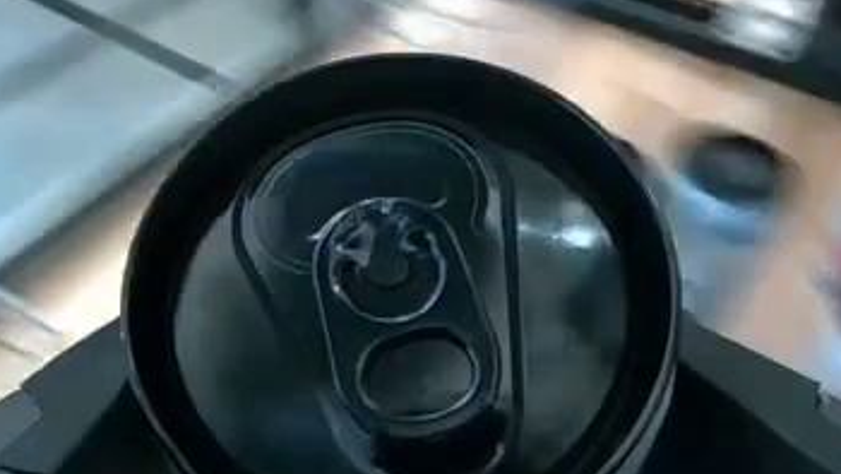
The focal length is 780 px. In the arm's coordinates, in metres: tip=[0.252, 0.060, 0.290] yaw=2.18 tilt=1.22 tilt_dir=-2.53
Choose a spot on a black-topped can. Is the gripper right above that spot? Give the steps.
Black-topped can: pixel (404, 282)
Where the gripper would land: (409, 330)
Gap right in the picture ≈ -0.004 m
Gap up in the picture ≈ -0.016 m, after correcting for the viewing angle (in raw pixels, the point is above the landing spot)
Picture right, in the arm's axes = (cos(yaw), sin(yaw)) = (cos(2.18), sin(2.18)) = (-0.572, 0.820)
Picture up, in the arm's axes = (-sin(yaw), cos(yaw)) = (-0.820, -0.572)
Move = gap right * picture right + gap up * picture up = -0.004 * (-0.572, 0.820) + (-0.016) * (-0.820, -0.572) = (0.015, 0.006) m
New position = tip + move = (0.252, 0.060) + (0.015, 0.006) = (0.267, 0.066) m
Distance to move = sqrt(0.015^2 + 0.006^2) = 0.016 m
Lined up (within 0.02 m)? 0.016 < 0.02, so yes
